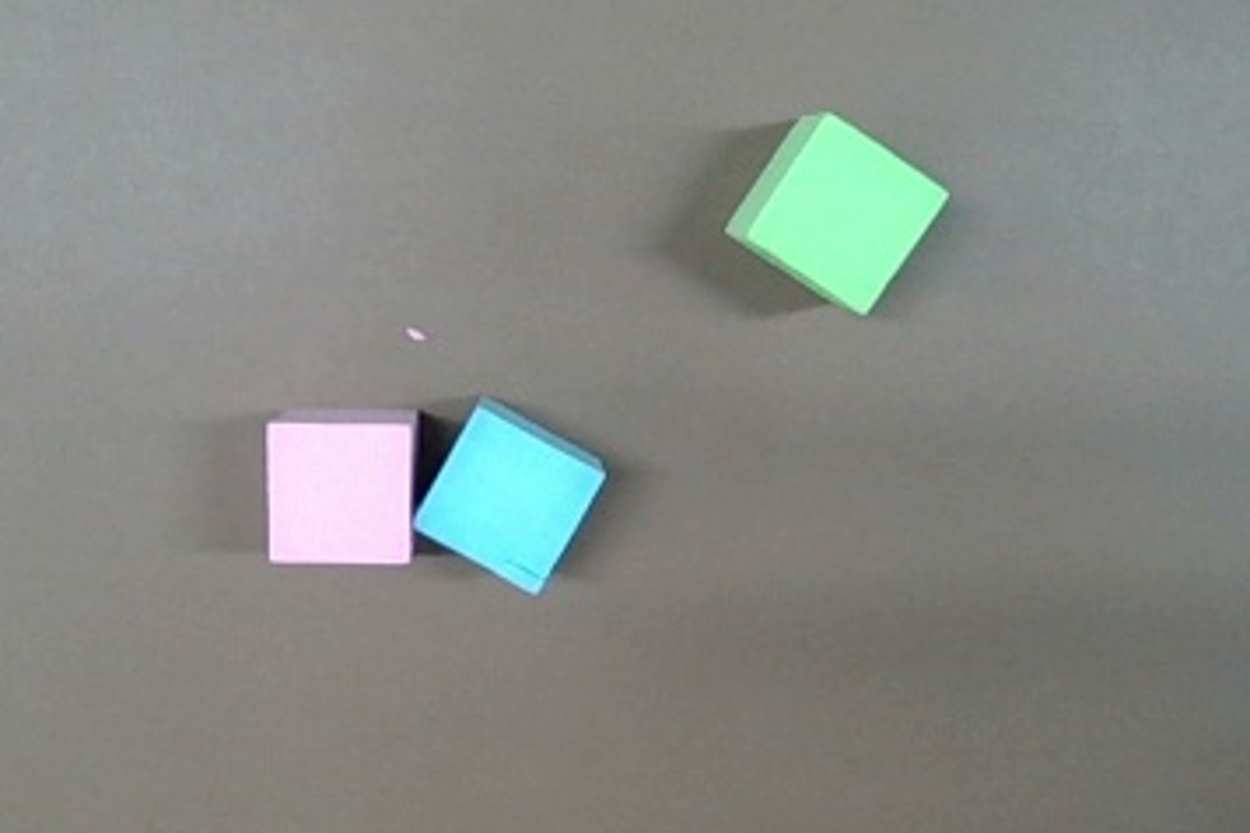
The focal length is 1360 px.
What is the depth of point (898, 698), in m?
0.645
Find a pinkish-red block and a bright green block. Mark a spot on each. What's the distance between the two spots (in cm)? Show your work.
Pinkish-red block: at (344, 467), depth: about 56.6 cm
Bright green block: at (842, 211), depth: about 55.0 cm
Gap across the image: about 22.8 cm
Depth gap = 56.6 - 55.0 = 1.6 cm
Total distance = sqrt(gap across the image^2 + depth gap^2) = sqrt(22.8^2 + 1.6^2) = 22.9 cm
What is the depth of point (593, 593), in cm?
63.7
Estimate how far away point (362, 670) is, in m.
0.644
